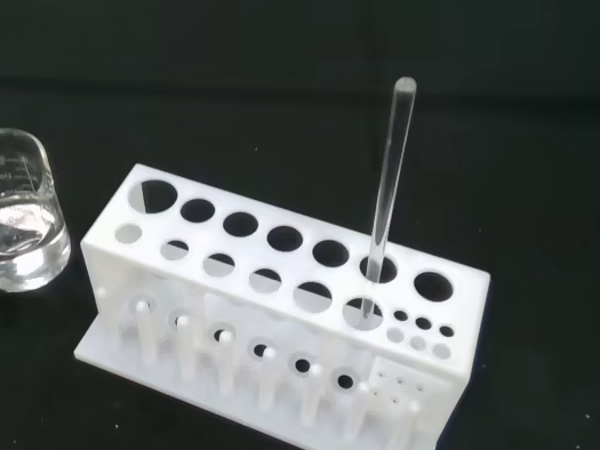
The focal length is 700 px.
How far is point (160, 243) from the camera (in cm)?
40.9
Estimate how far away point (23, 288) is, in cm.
48.7
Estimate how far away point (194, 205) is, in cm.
43.8
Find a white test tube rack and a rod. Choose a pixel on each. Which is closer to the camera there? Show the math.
White test tube rack: pixel (287, 308), depth ≈ 37.8 cm
Rod: pixel (386, 201), depth ≈ 32.2 cm
Depths: 32.2 < 37.8
Answer: rod
